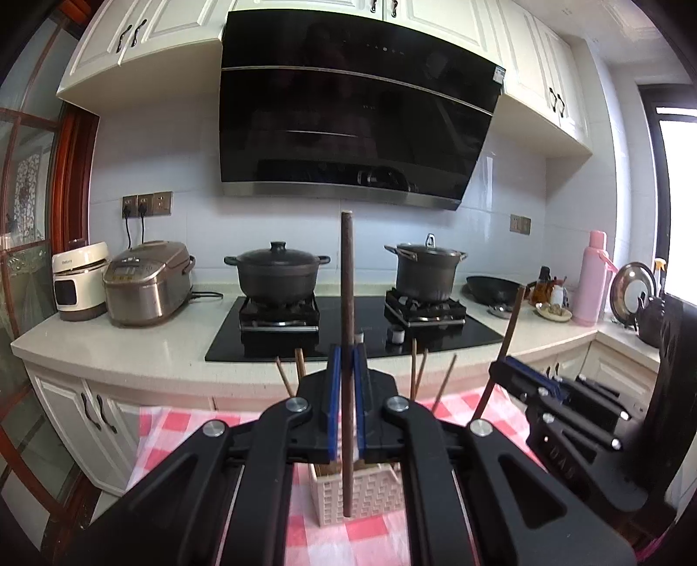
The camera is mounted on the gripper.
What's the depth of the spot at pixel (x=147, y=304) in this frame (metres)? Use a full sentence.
The depth of the spot at pixel (x=147, y=304) is 0.592 m.
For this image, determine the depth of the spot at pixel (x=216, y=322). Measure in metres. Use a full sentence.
The scene depth at the spot at pixel (x=216, y=322) is 0.706 m.
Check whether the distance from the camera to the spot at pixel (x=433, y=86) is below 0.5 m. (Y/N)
N
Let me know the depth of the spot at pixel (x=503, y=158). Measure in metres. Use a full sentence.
Looking through the camera, the spot at pixel (x=503, y=158) is about 1.096 m away.
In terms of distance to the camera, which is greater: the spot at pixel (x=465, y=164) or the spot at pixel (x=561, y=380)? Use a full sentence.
Of the spot at pixel (x=465, y=164) and the spot at pixel (x=561, y=380), the camera is farther from the spot at pixel (x=465, y=164).
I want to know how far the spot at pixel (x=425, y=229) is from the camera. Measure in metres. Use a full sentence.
The scene depth at the spot at pixel (x=425, y=229) is 1.111 m.
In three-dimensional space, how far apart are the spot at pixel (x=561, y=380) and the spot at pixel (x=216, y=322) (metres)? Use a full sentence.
A straight line from the spot at pixel (x=561, y=380) to the spot at pixel (x=216, y=322) would be 0.778 m long.
